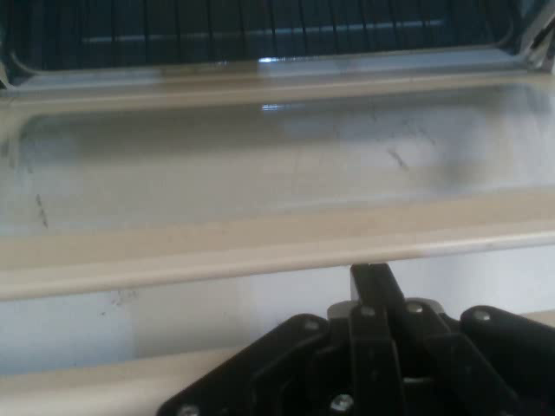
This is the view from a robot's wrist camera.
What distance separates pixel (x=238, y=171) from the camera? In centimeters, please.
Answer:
Looks like 40.9 centimeters.
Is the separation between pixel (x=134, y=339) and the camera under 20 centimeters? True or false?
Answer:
false
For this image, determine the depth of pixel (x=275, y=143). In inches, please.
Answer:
16.5 inches, roughly.
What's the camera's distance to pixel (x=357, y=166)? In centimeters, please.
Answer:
Depth: 41.5 centimeters.
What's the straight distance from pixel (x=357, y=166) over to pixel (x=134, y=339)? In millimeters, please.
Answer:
It's about 210 millimeters.
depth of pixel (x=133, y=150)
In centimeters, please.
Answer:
I'd say 41.3 centimeters.
